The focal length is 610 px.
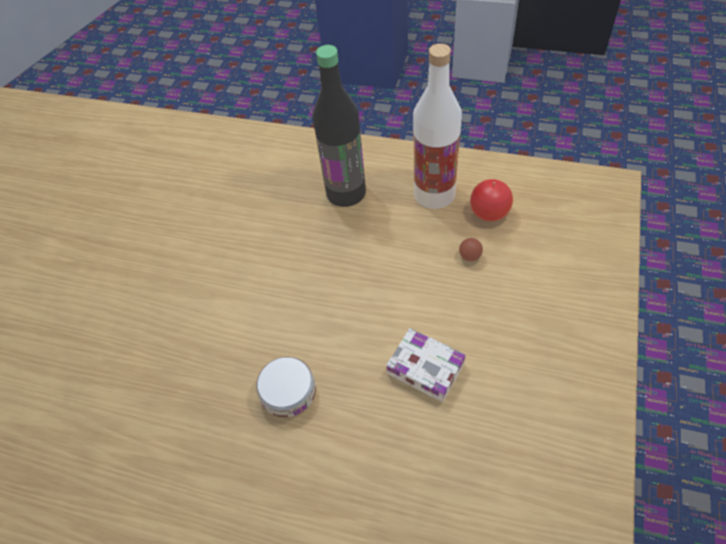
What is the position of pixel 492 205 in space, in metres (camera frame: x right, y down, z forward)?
(0.217, -0.112, 1.021)

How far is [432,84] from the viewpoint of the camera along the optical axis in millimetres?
908

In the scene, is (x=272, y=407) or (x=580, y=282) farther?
(x=580, y=282)

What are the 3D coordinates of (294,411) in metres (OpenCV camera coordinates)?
(-0.099, 0.201, 0.873)

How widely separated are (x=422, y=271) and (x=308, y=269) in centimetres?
19.4

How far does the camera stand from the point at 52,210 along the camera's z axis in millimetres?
1164

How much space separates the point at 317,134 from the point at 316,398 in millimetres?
422

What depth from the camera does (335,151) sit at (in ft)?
3.29

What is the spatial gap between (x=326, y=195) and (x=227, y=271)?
0.757ft

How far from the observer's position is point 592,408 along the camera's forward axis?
0.86m

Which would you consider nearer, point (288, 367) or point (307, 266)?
point (288, 367)

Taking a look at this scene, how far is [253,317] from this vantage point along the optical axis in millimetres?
992

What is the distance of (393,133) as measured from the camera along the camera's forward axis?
8.228 ft

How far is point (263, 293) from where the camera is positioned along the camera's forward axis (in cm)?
101.8

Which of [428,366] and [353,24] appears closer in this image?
[428,366]

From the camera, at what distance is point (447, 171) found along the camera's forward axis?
102.6cm

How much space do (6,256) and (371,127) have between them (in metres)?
1.69
